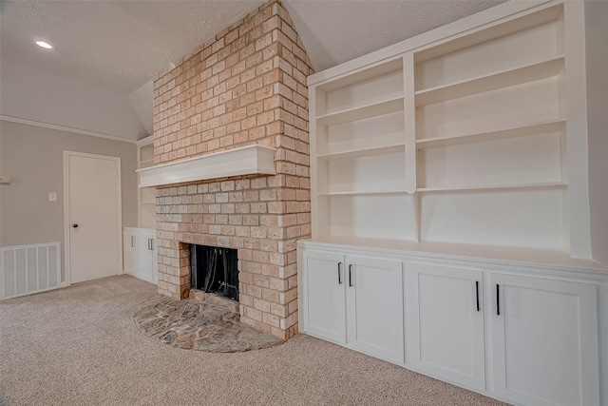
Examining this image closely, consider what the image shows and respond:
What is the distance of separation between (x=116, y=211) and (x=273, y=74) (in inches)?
145

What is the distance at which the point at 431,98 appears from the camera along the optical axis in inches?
79.3

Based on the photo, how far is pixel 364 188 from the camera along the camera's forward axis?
7.98 ft

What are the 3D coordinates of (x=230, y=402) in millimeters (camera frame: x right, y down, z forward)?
(-426, 1154, 1507)

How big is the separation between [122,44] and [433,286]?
365 centimetres

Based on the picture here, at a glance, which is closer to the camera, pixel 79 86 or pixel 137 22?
pixel 137 22

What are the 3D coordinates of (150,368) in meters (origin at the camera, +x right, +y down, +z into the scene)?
(-1.07, 1.16, 1.82)

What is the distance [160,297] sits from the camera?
3.14 m

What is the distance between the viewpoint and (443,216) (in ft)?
6.89

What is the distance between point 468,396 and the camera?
1.54 metres

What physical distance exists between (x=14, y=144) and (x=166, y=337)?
333 cm

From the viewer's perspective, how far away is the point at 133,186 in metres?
4.47

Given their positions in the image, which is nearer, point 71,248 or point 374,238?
point 374,238

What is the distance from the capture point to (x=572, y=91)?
4.84ft

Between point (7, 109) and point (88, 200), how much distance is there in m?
1.39

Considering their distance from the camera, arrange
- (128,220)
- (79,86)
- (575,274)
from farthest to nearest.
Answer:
(128,220), (79,86), (575,274)

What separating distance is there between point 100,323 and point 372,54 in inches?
137

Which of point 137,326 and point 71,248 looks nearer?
point 137,326

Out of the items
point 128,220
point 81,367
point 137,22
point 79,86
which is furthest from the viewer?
point 128,220

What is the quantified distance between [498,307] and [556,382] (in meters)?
0.41

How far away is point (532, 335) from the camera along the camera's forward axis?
1.39 meters

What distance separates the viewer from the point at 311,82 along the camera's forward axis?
7.90ft

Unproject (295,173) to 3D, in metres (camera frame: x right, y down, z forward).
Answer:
(-0.07, -0.26, 2.28)
